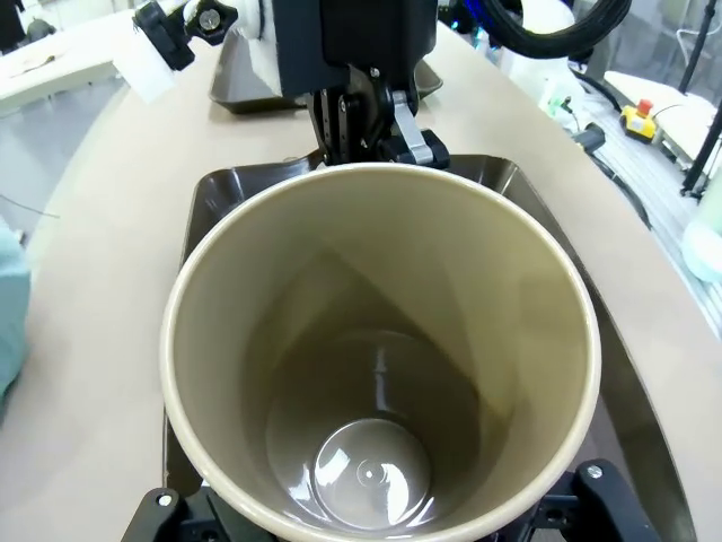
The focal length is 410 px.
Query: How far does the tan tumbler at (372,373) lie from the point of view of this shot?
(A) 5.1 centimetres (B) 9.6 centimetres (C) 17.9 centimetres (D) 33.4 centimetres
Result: (C)
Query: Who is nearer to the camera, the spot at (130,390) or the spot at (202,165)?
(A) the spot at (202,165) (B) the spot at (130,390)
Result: (B)
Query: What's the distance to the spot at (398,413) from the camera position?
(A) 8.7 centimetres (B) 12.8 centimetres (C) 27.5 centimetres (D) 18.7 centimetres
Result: (D)
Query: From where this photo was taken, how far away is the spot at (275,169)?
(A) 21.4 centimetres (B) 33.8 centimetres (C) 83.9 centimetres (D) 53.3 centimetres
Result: (B)
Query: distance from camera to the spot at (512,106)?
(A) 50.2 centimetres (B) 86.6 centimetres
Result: (A)
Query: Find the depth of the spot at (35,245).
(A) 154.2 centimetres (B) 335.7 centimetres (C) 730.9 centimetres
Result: (A)
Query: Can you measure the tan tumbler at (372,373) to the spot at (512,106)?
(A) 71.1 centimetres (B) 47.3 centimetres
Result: (B)
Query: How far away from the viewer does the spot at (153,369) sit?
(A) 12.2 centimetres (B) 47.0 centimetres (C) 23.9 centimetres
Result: (C)
